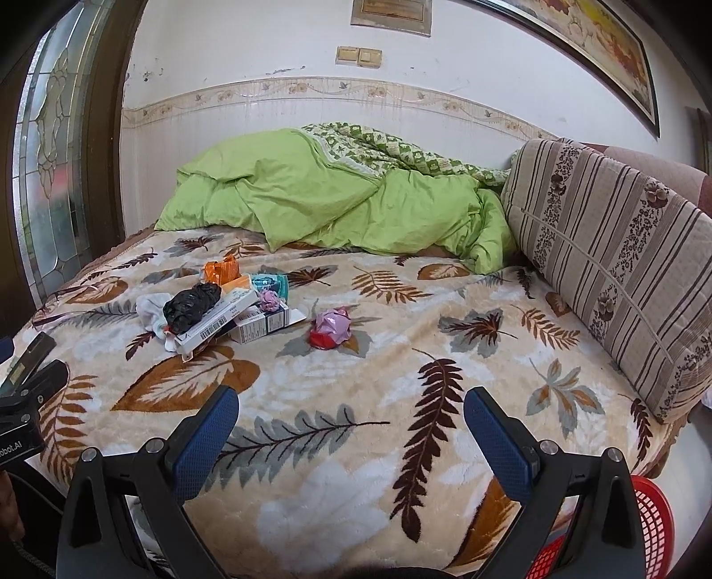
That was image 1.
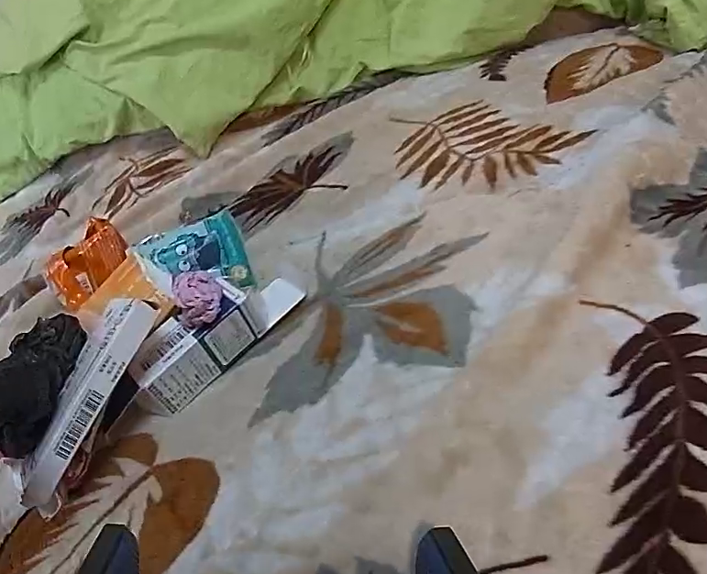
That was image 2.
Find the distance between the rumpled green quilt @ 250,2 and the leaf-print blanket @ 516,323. 46.3 cm
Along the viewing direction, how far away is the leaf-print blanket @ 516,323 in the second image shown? 27.2 cm
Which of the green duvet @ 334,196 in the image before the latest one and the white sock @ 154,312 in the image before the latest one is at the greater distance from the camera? The green duvet
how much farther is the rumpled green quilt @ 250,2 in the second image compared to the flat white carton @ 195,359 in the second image 25.5 cm
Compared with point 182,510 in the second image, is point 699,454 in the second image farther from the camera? No
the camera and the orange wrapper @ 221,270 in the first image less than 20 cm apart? No
